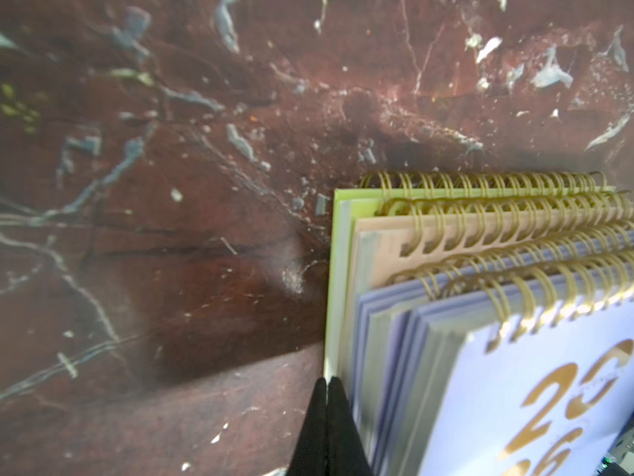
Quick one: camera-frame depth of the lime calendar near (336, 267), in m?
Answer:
The z-distance from the camera to the lime calendar near (336, 267) is 0.095 meters.
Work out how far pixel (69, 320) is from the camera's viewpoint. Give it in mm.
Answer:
In this image, the depth of pixel (69, 320) is roughly 79 millimeters.
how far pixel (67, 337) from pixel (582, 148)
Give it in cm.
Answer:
Measured in 3D, the distance from pixel (67, 337) to pixel (582, 148) is 22.6 centimeters.
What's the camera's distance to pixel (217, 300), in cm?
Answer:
Along the camera's viewing axis, pixel (217, 300) is 9.2 centimeters out.
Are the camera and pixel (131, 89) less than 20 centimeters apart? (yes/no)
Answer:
Yes.
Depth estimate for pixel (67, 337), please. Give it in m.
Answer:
Pixel (67, 337) lies at roughly 0.080 meters from the camera.
